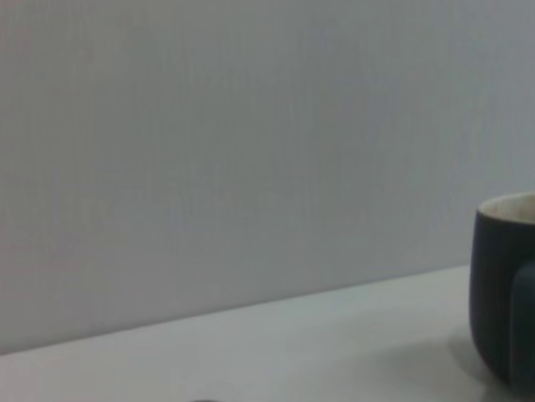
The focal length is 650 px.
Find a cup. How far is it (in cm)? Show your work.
Location: (506, 290)
Edge pixels: (502, 196), (502, 382)
Size in the image = 382 - 196 = 186 px
Actual size: about 9.8 cm
Depth = focal length * actual size / size in the image = 650 * 9.8 / 186 = 34.2 cm
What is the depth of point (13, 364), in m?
0.426
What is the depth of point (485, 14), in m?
0.512
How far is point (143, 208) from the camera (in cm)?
45.7
